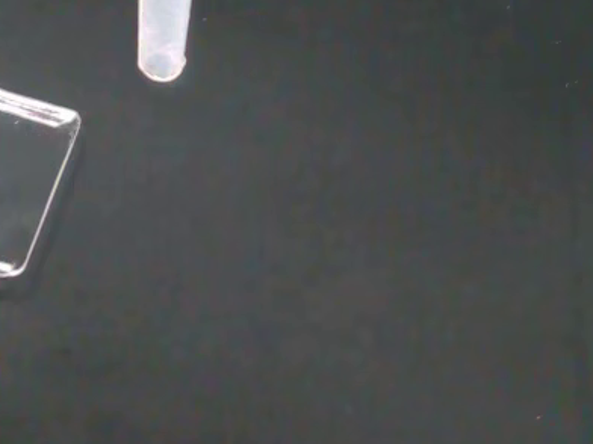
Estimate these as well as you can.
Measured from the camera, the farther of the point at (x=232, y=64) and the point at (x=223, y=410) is the point at (x=232, y=64).
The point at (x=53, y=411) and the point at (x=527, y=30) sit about 379 mm from each other.
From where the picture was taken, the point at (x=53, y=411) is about 378 mm away.
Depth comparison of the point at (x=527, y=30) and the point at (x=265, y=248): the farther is the point at (x=527, y=30).
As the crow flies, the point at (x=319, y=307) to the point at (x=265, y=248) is 40 mm.
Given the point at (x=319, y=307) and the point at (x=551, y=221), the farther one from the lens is the point at (x=551, y=221).
